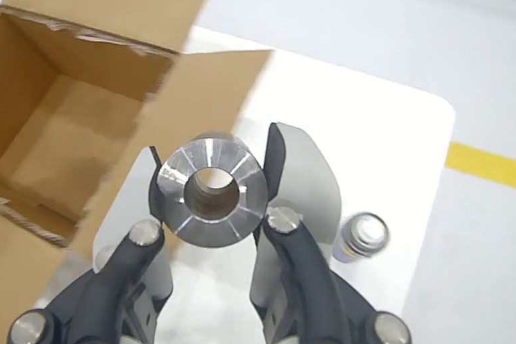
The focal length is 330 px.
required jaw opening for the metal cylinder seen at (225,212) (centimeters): 3.7
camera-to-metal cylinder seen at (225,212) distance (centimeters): 11.2
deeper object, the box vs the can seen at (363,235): box
